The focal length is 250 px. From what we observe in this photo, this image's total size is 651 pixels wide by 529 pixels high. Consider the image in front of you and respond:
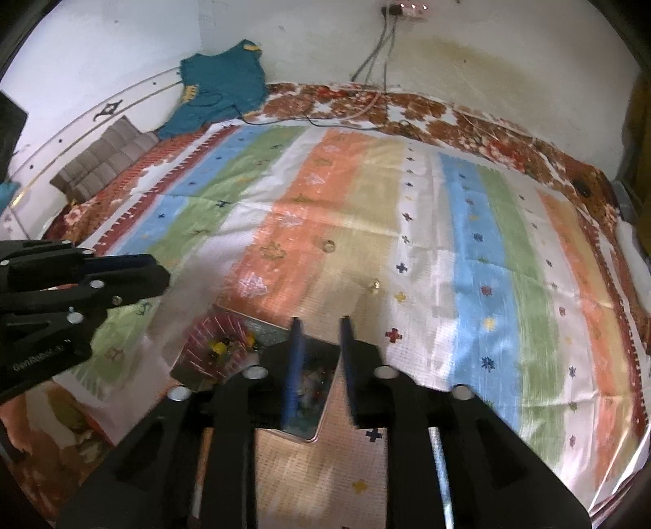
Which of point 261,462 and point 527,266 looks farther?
point 527,266

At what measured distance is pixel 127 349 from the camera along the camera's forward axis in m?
0.236

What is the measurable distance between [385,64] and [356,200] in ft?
2.445

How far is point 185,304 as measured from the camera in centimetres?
28.4

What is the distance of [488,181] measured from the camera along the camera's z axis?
52.0 cm

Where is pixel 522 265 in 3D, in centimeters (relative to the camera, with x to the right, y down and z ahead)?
(35.7, -0.1, 34.8)

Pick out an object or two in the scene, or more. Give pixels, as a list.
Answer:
- striped cushion (101,163)

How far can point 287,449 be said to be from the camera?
0.631 ft

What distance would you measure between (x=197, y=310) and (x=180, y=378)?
108mm

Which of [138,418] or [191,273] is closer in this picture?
[138,418]

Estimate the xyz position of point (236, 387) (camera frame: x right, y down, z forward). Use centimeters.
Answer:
(-2.8, 3.9, 7.0)

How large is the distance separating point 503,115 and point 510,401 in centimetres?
101.2

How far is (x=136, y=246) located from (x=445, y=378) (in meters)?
0.523

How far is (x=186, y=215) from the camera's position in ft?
1.344

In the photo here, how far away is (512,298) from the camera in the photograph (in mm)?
306

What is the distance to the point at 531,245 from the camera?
381 millimetres

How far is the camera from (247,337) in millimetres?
252

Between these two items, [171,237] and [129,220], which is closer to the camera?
[171,237]
